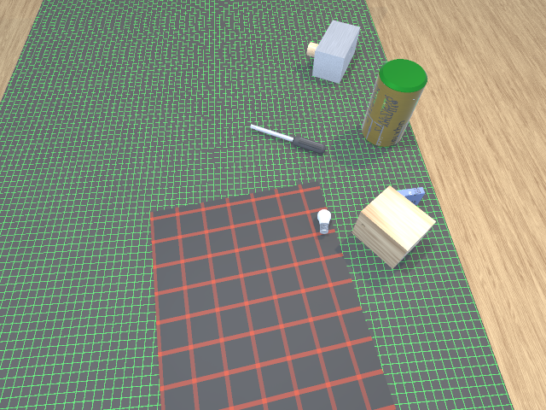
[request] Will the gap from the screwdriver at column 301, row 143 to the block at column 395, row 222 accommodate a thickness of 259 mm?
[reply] no
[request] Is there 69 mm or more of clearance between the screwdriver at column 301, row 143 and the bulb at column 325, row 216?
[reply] yes
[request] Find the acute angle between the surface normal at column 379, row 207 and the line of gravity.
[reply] 0°
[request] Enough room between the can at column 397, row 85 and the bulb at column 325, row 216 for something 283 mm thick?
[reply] no
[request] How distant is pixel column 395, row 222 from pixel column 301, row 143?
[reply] 202 mm
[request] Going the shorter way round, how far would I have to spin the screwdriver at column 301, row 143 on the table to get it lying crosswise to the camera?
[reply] 23°
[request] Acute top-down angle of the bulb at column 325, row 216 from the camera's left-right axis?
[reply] 86°
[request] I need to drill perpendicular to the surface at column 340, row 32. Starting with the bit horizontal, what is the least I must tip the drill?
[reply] 90°
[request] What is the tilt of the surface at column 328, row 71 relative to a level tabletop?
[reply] 90°
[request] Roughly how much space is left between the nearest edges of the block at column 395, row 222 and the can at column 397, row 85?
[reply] 113 mm
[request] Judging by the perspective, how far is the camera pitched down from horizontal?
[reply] 60°
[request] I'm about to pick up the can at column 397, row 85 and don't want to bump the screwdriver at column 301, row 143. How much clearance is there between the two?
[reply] 70 mm
